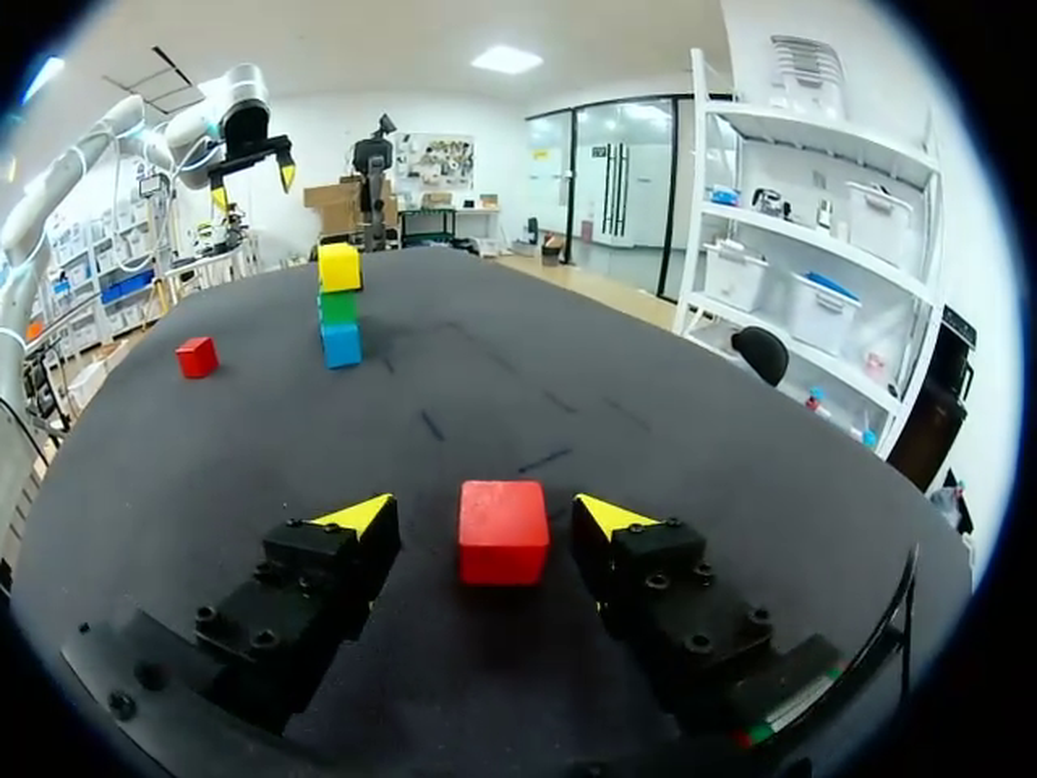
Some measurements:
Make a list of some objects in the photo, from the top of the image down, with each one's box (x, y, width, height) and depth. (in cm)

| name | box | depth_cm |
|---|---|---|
| bulletin board | [395, 133, 80, 57] | 388.2 |
| cardboard box | [382, 180, 17, 47] | 332.6 |
| cardboard box | [303, 182, 57, 53] | 323.0 |
| cardboard box | [421, 193, 31, 16] | 417.2 |
| yellow cube | [318, 243, 43, 50] | 23.8 |
| green cube | [318, 292, 38, 34] | 25.8 |
| blue cube | [321, 324, 40, 46] | 25.5 |
| black chair | [731, 326, 58, 61] | 84.6 |
| red cube | [459, 481, 90, 106] | 10.5 |

